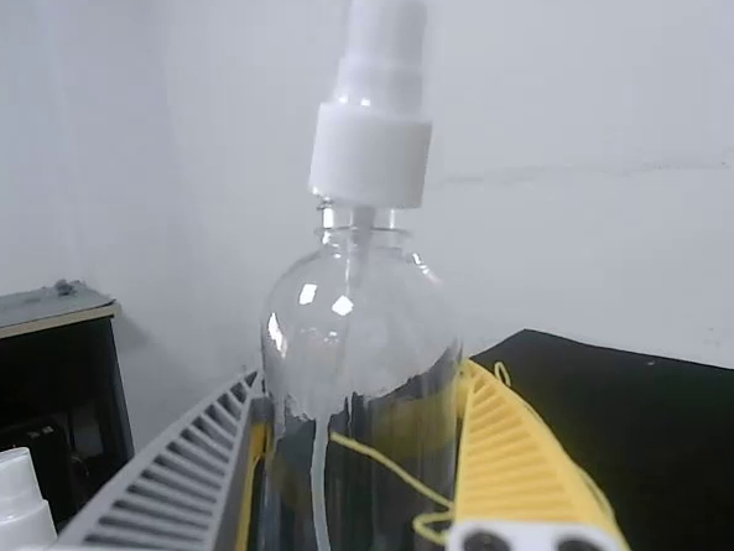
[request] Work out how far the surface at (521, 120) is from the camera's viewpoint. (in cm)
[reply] 51.3 centimeters.
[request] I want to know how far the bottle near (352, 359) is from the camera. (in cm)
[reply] 10.5 centimeters.
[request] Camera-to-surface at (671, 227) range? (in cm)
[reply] 44.5 centimeters.
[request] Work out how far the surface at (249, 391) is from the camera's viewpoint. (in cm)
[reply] 11.3 centimeters.
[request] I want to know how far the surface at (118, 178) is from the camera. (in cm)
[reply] 107.2 centimeters.
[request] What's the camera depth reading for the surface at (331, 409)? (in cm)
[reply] 10.5 centimeters.
